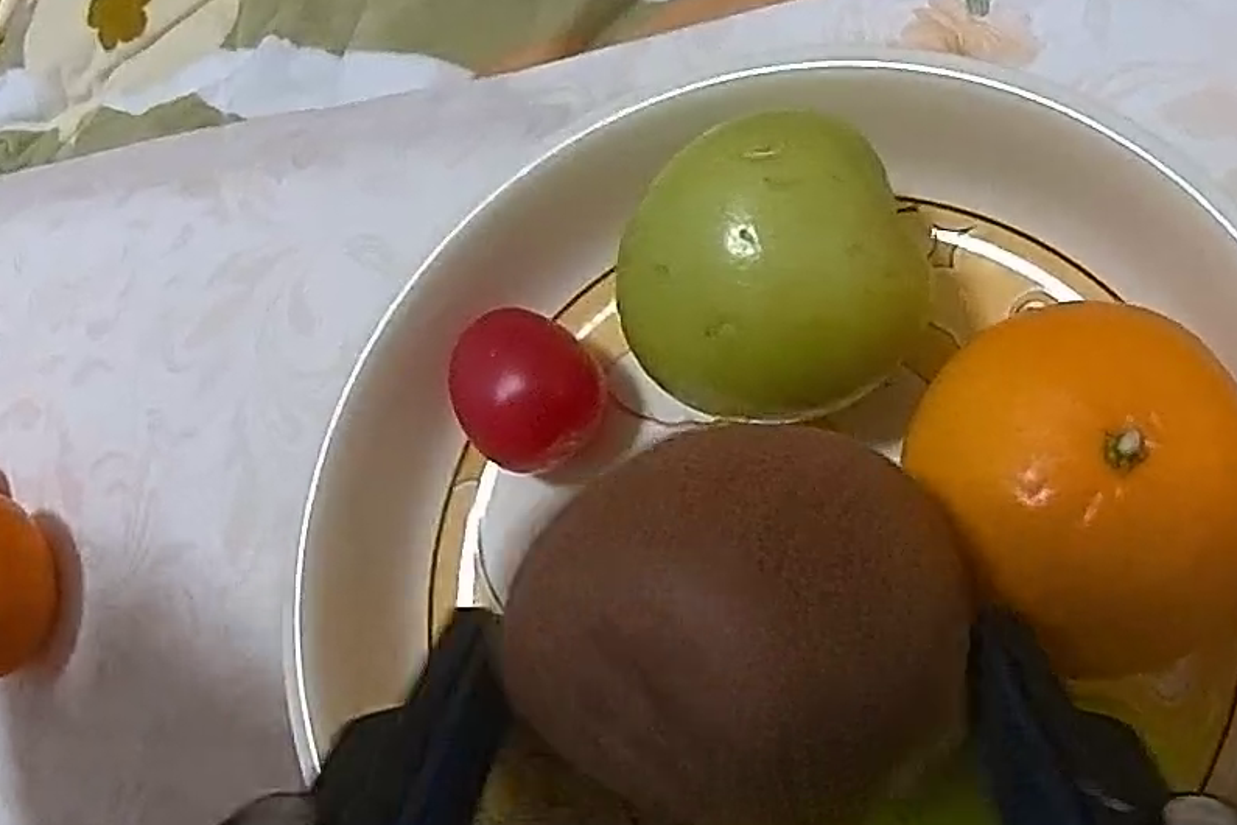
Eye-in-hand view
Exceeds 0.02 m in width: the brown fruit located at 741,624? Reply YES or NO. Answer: YES
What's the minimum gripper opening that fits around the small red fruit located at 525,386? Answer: roughly 0.033 m
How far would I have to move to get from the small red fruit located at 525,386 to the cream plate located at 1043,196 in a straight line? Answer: roughly 0.104 m
